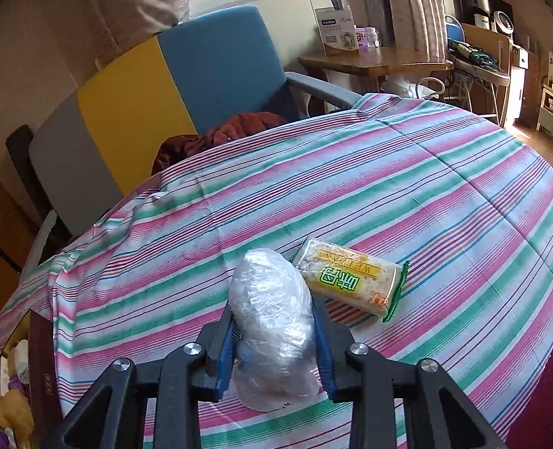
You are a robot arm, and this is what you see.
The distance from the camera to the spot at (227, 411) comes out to 14.9 centimetres.
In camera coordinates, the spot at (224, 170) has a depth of 36.8 centimetres.
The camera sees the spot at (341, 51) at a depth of 81.3 centimetres.
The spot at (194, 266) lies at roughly 26.7 centimetres from the camera.
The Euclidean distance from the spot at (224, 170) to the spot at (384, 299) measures 29.7 centimetres.
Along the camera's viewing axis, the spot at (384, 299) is 16.8 centimetres out.
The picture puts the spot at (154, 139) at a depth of 75.0 centimetres.
